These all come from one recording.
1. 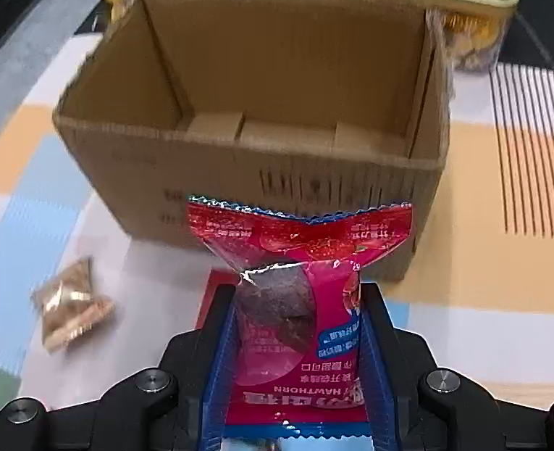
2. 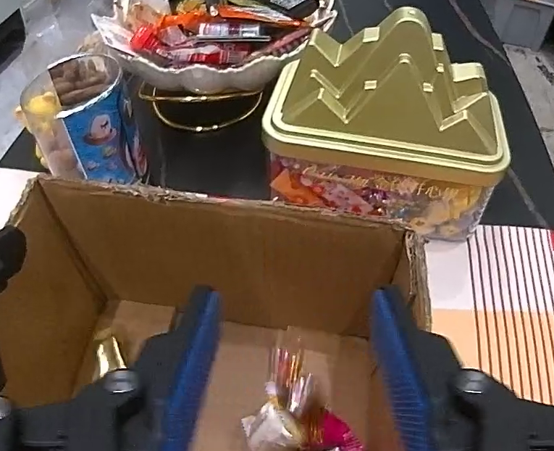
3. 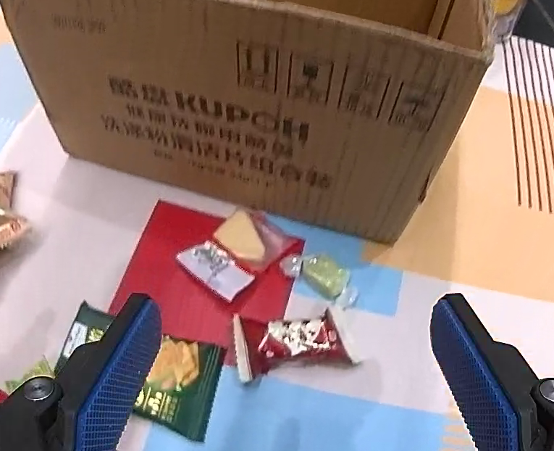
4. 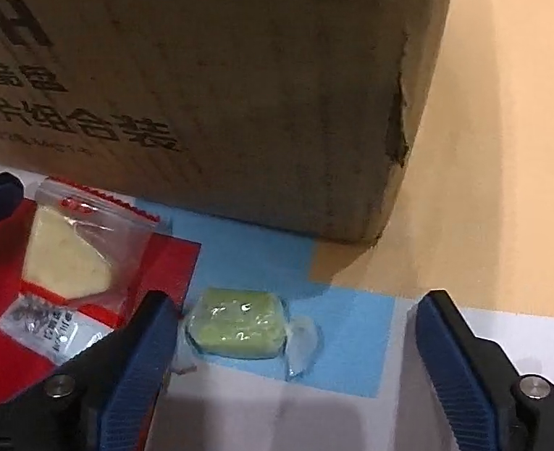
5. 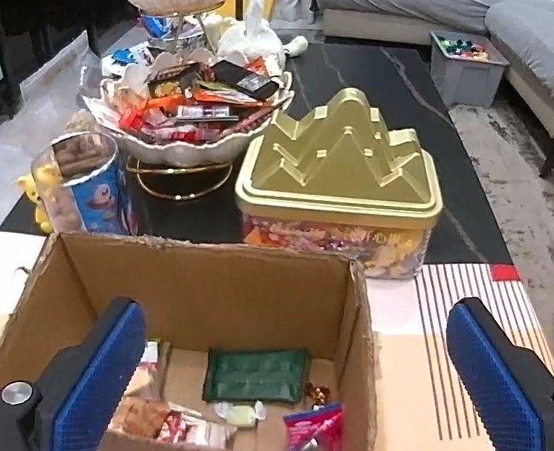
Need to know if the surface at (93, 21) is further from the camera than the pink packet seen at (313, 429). Yes
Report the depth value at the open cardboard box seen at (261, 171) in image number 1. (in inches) 9.0
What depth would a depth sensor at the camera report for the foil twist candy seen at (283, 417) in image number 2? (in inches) 10.0
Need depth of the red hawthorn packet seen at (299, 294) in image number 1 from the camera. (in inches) 4.2
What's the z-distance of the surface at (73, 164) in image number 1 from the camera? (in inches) 16.9
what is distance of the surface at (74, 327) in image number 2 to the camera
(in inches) 12.2
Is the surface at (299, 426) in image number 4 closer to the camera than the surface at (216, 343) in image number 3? Yes
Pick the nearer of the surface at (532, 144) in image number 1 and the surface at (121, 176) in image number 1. surface at (121, 176) in image number 1
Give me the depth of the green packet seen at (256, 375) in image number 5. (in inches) 14.8
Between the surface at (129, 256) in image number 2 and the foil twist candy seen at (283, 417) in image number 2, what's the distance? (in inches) 5.8
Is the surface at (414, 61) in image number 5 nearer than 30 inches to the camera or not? No
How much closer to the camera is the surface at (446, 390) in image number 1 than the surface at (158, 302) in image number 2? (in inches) 10.8
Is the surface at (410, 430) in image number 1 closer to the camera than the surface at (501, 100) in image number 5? Yes
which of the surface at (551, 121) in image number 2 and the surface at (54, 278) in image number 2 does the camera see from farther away surface at (551, 121) in image number 2
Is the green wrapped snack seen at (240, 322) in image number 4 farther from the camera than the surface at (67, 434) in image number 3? Yes
